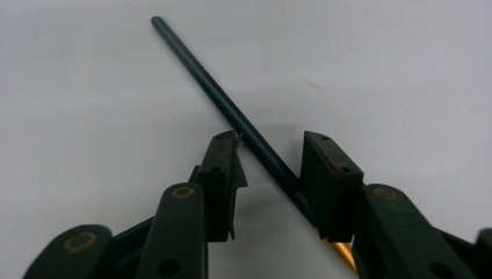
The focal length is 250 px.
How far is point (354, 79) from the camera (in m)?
0.11
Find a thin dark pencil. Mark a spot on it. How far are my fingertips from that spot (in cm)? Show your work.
Where the fingertips would meet: at (267, 156), depth ≈ 11.4 cm
Thin dark pencil: at (232, 114), depth ≈ 10.7 cm
Forward = object depth - fingertip depth = 10.7 - 11.4 = -0.7 cm
Right of the fingertips ≈ -1.5 cm
Down from the fingertips ≈ -1.8 cm
Straight-line distance = √(forward² + right² + down²) = √((-0.7)² + (-1.5)² + (-1.8)²) = 2.4 cm
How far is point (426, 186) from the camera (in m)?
0.11
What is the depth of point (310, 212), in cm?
10.9
